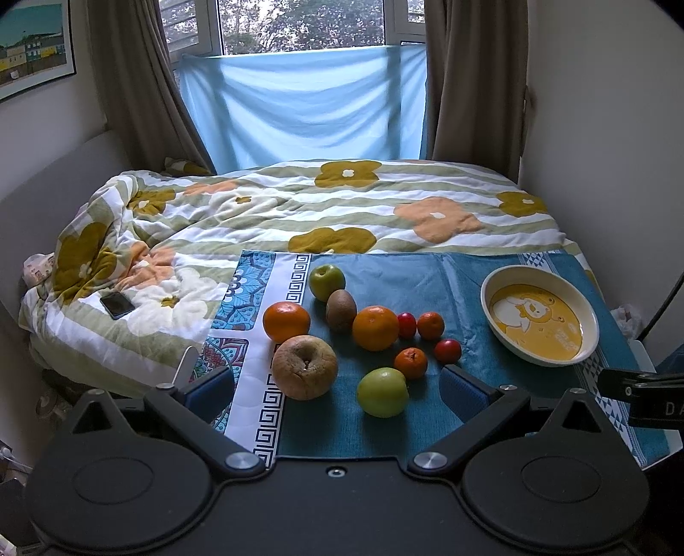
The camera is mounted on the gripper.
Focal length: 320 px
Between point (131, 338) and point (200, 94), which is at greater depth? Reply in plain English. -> Between point (131, 338) and point (200, 94), the one lying at greater depth is point (200, 94).
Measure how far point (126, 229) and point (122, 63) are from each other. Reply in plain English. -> In the real scene, point (126, 229) and point (122, 63) are separated by 41.8in, point to point.
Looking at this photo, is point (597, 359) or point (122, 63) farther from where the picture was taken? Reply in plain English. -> Comparing point (597, 359) with point (122, 63), the object at greater depth is point (122, 63).
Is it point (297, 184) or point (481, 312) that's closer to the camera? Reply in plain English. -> Of the two, point (297, 184) and point (481, 312), the one nearest the camera is point (481, 312).
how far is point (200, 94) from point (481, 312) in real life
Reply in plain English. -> The vector from point (481, 312) to point (200, 94) has a length of 69.6in.
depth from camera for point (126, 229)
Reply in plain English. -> The picture puts point (126, 229) at a depth of 37.5in.
